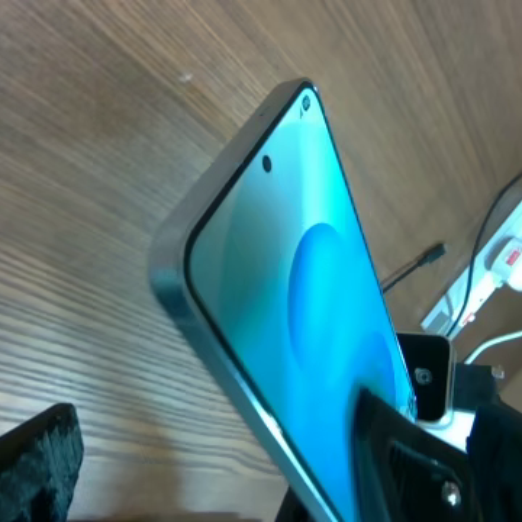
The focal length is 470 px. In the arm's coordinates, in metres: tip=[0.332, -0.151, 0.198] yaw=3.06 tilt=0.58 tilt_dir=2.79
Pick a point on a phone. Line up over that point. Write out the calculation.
Phone: at (267, 289)
Spot straight below the gripper: (274, 428)
Offset right in the image ≈ 0.006 m
Offset up in the image ≈ 0.026 m
Image right, in the arm's axes = (cos(yaw), sin(yaw)) = (cos(3.06), sin(3.06)) = (-0.997, 0.082)
Image up, in the arm's axes = (-sin(yaw), cos(yaw)) = (-0.082, -0.997)
Move = offset right × image right + offset up × image up = 0.006 × (-0.997, 0.082) + 0.026 × (-0.082, -0.997) = (-0.008, -0.025) m
New position = tip + move = (0.332, -0.151) + (-0.008, -0.025) = (0.324, -0.176) m
Length of the move = √((-0.008)² + (-0.025)²) = 0.026 m
Already lined up (within 0.02 m)? 0.026 ≥ 0.02, so no
